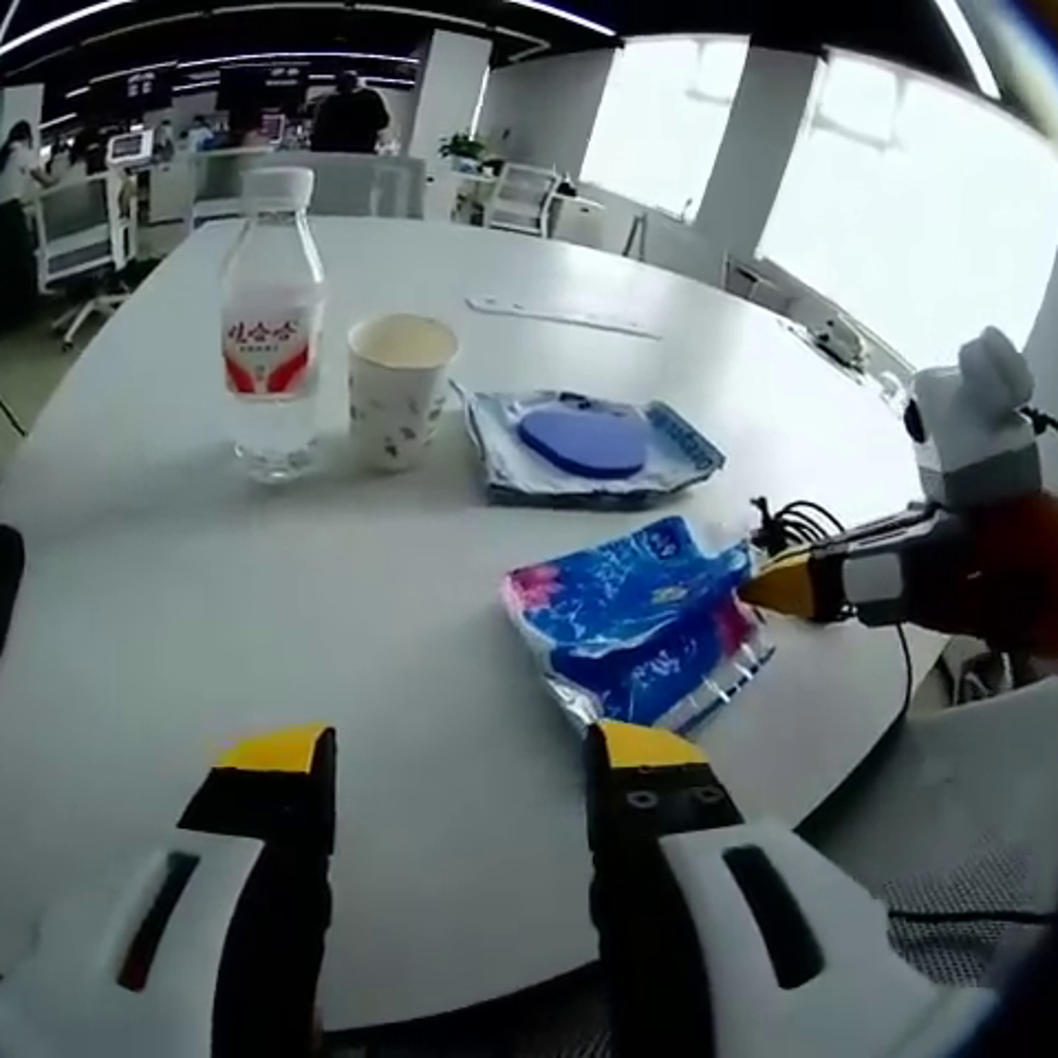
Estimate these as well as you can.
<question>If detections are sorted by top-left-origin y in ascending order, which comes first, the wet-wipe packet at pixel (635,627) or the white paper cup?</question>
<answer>The white paper cup.</answer>
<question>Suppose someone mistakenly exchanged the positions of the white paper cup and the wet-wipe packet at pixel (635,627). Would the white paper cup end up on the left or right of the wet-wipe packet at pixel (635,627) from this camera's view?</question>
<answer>Right.</answer>
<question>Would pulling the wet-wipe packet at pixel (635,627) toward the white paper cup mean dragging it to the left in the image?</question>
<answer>Yes.</answer>
